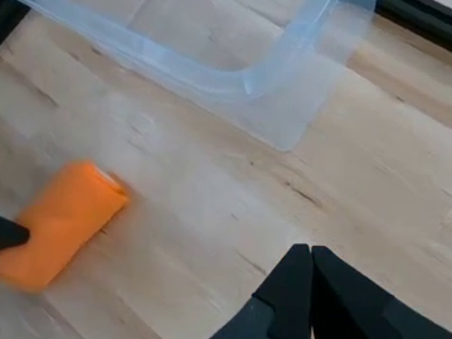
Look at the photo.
> What's the grasp width for the bandage near (58, 237)? A rough figure will do.
About 0.05 m.
> Estimate the actual length of the bandage near (58, 237). A rough figure will do.
About 0.11 m.
> what depth is the bandage near (58, 237) at
A rough figure will do.
About 0.32 m.
